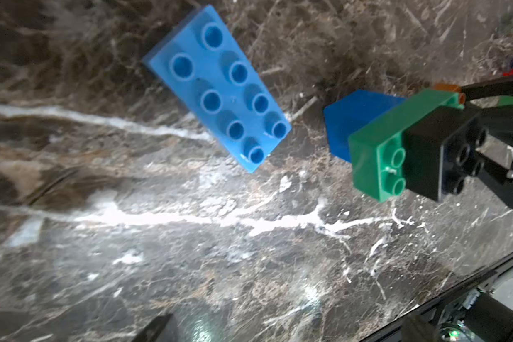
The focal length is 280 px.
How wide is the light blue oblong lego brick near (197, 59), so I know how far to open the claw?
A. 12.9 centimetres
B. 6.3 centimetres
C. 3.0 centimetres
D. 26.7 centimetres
C

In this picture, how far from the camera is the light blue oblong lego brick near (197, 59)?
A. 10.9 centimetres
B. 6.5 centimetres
A

